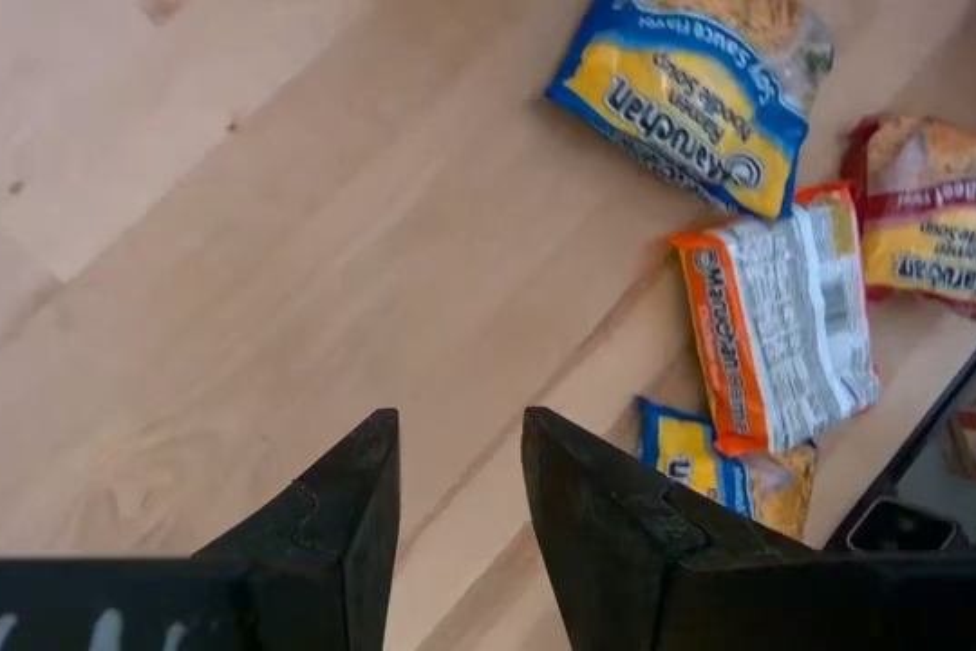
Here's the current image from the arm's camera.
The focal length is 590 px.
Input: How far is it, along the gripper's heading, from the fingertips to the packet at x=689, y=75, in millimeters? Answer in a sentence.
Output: Along the tool axis, the packet at x=689, y=75 sits beyond the tool tip by 197 millimeters.
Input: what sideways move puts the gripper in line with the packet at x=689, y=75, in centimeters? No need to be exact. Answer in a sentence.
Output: Lining my fingers up with the packet at x=689, y=75 takes a sideways move of 12 centimeters to the right.
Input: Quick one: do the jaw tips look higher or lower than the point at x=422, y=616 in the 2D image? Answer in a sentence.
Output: In the 2D image, the jaw tips appear higher than the point at x=422, y=616.
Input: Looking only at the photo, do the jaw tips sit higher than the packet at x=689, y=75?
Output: No.
